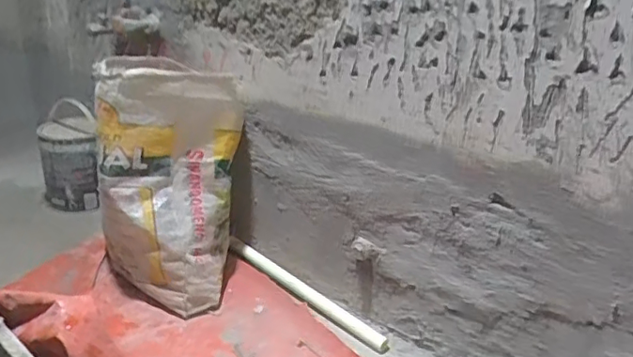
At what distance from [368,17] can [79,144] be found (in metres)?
0.787

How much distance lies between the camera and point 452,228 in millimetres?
901

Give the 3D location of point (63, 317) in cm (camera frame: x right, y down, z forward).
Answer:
(-38.8, 21.2, 88.1)

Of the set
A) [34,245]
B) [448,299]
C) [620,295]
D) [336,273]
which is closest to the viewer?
[620,295]

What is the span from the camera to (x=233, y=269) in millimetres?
1180

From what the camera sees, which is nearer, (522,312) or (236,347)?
(522,312)

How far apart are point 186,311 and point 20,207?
0.721m

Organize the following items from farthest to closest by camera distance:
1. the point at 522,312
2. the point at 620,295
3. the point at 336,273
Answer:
the point at 336,273 → the point at 522,312 → the point at 620,295

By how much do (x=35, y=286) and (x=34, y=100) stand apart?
81.4 centimetres

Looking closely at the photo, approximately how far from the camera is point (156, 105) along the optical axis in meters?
1.010

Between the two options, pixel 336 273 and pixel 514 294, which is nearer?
pixel 514 294

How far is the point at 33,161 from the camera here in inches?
70.03

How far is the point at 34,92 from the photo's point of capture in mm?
1686

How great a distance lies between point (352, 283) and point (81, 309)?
0.467 metres

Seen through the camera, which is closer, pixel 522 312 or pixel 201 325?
pixel 522 312

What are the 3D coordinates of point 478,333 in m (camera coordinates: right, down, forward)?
(0.258, 0.248, 0.916)

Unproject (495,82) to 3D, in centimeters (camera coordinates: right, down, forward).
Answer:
(24.7, -13.3, 79.5)

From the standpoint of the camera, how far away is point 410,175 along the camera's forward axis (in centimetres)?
93.1

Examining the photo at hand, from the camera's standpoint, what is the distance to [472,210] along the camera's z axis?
2.844 ft

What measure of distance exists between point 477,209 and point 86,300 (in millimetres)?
624

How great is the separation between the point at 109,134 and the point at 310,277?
46.2 cm

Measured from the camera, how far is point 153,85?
38.77 inches

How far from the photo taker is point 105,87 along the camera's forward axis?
98.1cm
